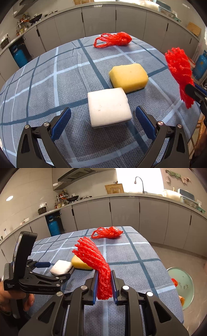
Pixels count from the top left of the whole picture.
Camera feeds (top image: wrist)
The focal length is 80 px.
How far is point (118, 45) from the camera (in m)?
0.26
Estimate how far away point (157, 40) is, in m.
0.91
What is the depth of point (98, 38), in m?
0.26
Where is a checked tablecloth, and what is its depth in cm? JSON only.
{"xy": [51, 80], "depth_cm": 17.6}
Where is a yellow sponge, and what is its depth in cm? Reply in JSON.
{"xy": [128, 76], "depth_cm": 13.4}
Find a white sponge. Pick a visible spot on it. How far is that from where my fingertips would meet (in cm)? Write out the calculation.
Where the fingertips would meet: pixel (102, 105), depth ≈ 13.1 cm
White sponge: pixel (108, 106), depth ≈ 10.6 cm
Forward = object depth − fingertip depth = 10.6 − 13.1 = -2.5 cm
Right of the fingertips ≈ 0.9 cm
Down from the fingertips ≈ -0.5 cm
Total distance = √(forward² + right² + down²) = √((-2.5)² + 0.9² + (-0.5)²) = 2.7 cm
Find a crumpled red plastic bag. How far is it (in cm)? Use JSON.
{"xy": [114, 39], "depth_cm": 24.7}
